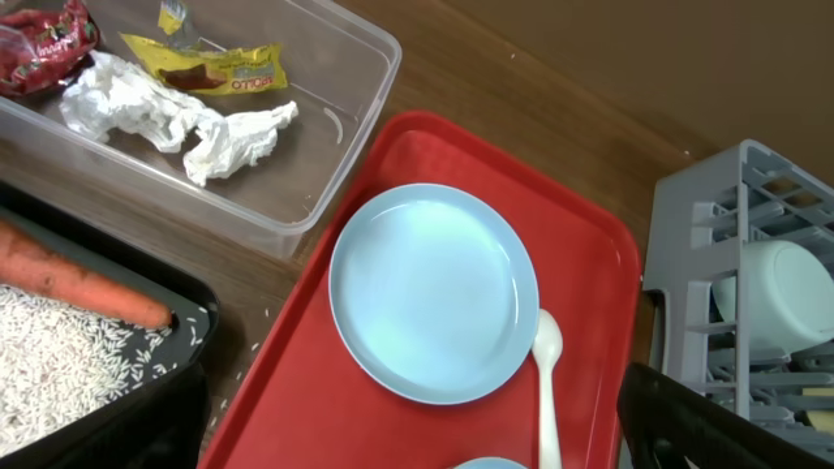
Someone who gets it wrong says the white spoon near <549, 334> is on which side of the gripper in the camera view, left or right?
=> left
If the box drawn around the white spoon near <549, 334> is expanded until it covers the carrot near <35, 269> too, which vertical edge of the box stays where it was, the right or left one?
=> right
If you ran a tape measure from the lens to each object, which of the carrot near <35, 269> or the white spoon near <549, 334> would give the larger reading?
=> the white spoon
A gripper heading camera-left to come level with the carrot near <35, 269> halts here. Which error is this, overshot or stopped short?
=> stopped short
